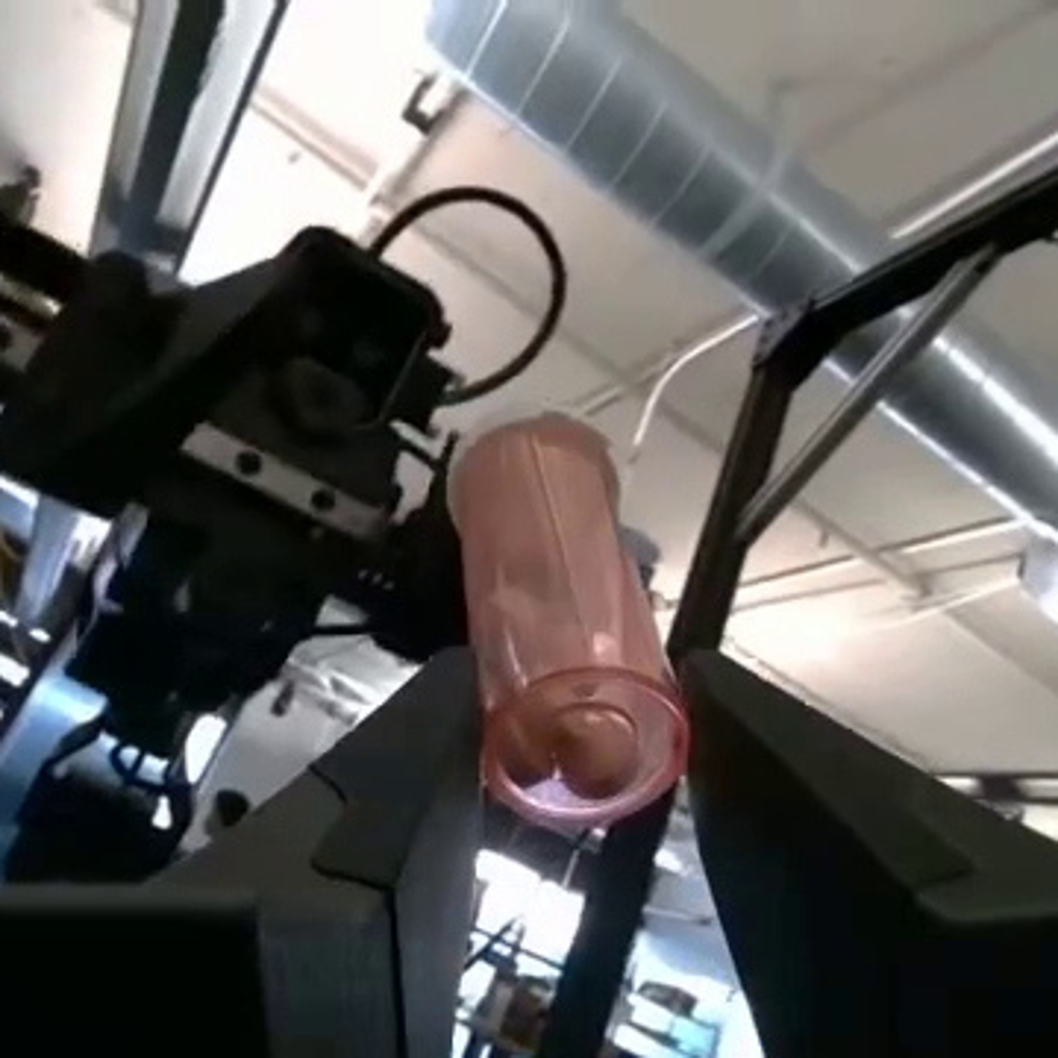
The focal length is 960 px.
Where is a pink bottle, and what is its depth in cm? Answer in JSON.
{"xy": [556, 642], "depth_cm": 10.0}
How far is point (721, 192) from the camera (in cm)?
184.7
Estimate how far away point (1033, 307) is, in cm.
232.1
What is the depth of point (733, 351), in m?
2.98
